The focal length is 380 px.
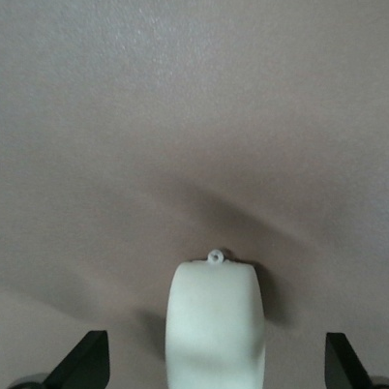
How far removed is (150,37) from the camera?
141mm

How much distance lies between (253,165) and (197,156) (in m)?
0.022

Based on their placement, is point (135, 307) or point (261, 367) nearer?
point (261, 367)

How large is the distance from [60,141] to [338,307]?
133mm

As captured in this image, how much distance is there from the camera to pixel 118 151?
0.500 ft

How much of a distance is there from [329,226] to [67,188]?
0.107 meters

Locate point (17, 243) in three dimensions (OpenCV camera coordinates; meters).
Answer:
(-0.074, 0.021, 0.167)

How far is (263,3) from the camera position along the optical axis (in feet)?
0.437

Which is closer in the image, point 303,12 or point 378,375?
point 303,12

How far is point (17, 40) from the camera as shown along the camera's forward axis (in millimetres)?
148

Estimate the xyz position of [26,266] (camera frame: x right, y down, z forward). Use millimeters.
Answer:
(-72, 31, 169)

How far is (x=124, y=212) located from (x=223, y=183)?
42 millimetres

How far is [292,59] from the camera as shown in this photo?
136 millimetres

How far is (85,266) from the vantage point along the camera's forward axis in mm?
166

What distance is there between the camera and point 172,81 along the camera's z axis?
144 millimetres

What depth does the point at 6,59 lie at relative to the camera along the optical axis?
0.151 meters

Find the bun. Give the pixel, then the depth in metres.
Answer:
(215, 337), 0.130 metres
